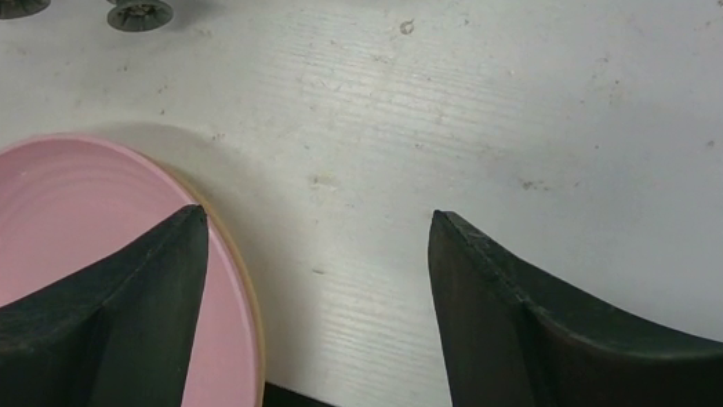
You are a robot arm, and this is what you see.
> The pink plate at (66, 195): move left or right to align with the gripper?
right
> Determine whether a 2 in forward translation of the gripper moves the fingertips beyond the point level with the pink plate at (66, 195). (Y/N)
N
